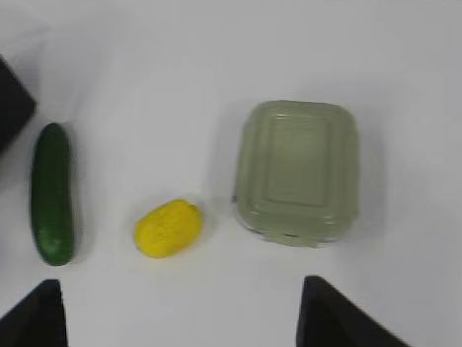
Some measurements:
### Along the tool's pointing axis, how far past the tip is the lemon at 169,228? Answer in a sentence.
Along where the gripper points, the separation between its tips and the lemon at 169,228 is 29.6cm.

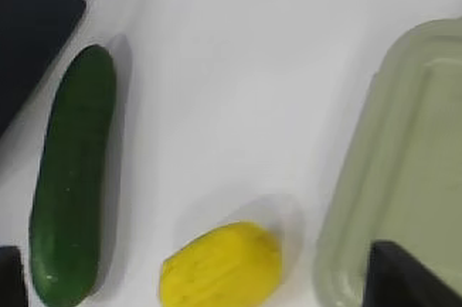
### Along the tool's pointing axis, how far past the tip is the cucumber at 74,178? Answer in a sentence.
Along where the gripper points, the separation between its tips and the cucumber at 74,178 is 28.7cm.

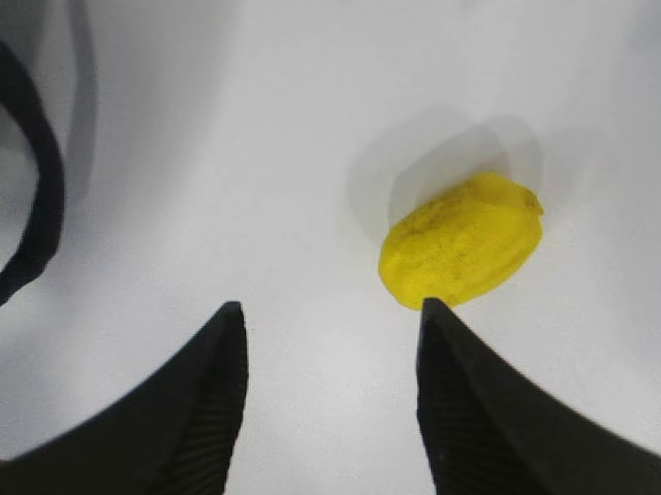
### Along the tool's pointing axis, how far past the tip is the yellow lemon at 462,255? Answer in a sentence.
Along where the gripper points, the separation between its tips and the yellow lemon at 462,255 is 7.8cm.

